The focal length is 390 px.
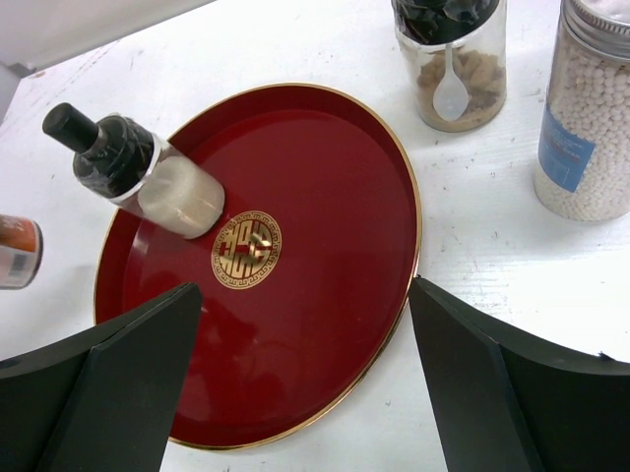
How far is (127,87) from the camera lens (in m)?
0.51

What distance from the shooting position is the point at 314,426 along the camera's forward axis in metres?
0.26

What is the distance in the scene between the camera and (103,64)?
0.56 metres

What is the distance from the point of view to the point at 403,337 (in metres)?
0.26

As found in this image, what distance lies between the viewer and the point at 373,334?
258mm

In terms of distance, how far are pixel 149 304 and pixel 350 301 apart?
0.18 metres

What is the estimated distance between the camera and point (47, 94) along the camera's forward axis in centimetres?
60.5

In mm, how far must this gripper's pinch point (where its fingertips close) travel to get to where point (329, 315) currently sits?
133

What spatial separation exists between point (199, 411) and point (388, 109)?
285 millimetres

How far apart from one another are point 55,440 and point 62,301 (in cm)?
41.0

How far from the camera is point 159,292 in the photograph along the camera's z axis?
352mm

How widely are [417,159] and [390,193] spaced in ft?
0.12

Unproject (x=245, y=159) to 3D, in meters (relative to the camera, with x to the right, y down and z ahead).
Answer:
(-0.067, -0.076, 0.368)

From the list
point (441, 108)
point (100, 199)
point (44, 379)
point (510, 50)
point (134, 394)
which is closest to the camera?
point (44, 379)

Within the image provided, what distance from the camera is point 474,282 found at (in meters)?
0.25

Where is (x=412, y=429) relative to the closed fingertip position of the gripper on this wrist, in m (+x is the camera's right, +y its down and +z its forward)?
(0.064, 0.097, 0.086)

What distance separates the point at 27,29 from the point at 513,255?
770mm

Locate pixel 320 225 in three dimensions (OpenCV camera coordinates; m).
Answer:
(0.003, -0.011, 0.307)

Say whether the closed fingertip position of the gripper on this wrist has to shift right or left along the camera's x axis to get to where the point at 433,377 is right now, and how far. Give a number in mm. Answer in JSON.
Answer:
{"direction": "right", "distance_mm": 41}

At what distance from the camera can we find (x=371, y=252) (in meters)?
0.28

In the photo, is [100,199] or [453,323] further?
[100,199]

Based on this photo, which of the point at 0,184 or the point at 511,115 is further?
the point at 0,184

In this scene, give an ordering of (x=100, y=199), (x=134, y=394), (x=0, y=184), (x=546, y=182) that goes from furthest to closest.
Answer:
(x=0, y=184), (x=100, y=199), (x=546, y=182), (x=134, y=394)

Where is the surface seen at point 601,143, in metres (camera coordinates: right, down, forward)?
(0.124, -0.042, 0.166)

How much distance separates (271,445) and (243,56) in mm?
388

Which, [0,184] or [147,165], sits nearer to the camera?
[147,165]

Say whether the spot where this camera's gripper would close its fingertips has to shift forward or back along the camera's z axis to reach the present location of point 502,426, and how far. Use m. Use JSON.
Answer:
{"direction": "back", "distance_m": 0.075}
